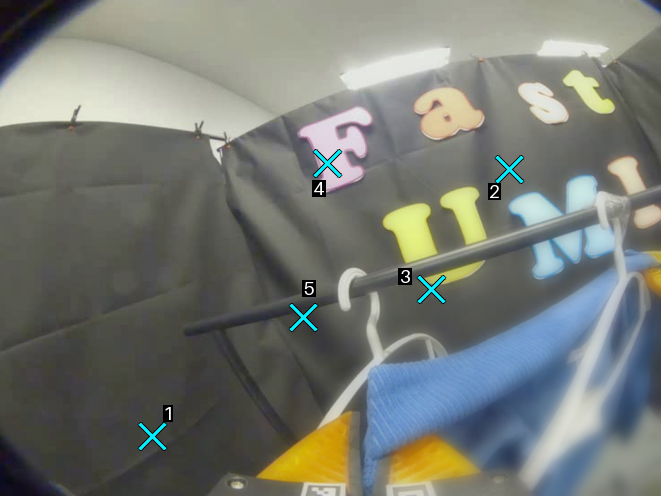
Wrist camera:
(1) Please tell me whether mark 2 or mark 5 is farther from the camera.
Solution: Mark 5.
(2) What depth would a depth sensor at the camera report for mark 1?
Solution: Approximately 45.0 cm.
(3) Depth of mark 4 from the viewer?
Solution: Approximately 98.2 cm.
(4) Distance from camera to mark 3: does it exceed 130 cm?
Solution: No.
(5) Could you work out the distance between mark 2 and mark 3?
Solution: Approximately 53.5 cm.
